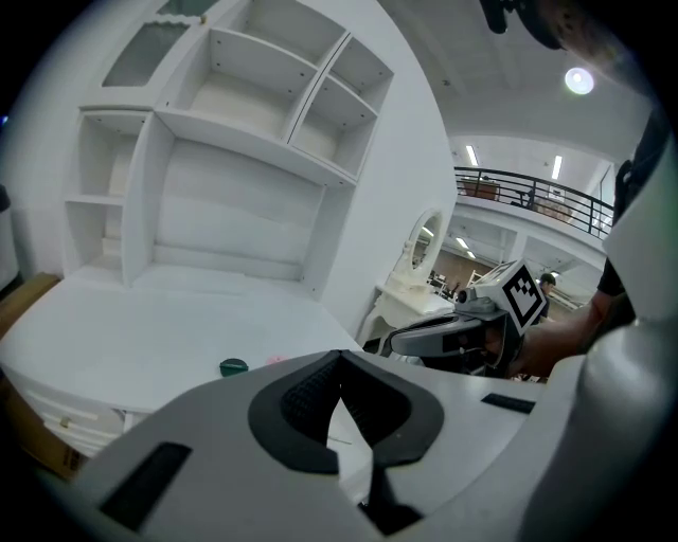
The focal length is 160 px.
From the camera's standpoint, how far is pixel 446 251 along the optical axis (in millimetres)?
5443

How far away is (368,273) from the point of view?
1186 mm

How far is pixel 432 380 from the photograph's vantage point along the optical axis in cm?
5.8

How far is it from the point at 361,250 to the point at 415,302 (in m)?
0.602

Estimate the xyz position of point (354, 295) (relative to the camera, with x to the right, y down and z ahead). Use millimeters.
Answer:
(130, 178, 1196)

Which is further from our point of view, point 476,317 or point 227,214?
point 227,214

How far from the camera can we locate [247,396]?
5.0 cm

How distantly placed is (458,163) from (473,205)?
2249 mm

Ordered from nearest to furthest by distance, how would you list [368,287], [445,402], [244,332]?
[445,402]
[244,332]
[368,287]

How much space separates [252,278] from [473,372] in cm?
76.5

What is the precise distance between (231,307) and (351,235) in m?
0.733

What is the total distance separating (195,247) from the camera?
0.530m

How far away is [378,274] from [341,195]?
2.594 ft

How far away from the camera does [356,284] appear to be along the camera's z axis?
115.4 centimetres

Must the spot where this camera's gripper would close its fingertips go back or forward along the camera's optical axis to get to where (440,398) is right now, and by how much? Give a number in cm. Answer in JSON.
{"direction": "back", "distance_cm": 6.4}

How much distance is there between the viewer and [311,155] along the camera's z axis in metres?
0.436

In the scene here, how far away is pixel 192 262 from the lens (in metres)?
0.529

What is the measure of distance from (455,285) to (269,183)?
21.433 feet

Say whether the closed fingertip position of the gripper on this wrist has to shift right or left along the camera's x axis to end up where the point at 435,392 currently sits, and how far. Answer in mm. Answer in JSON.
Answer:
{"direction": "right", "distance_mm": 32}

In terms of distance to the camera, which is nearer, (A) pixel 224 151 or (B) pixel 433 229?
(A) pixel 224 151

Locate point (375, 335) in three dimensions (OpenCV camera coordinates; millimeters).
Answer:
(403, 661, 1596)

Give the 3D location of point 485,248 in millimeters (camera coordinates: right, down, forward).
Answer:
(4748, -775, 4010)

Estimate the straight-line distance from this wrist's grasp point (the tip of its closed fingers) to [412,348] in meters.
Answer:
0.094

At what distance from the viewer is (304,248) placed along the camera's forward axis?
81.4cm

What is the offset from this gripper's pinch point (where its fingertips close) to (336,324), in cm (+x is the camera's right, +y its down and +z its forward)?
(-1.1, 13.8, 46.1)

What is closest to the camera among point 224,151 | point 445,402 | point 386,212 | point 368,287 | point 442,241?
point 445,402
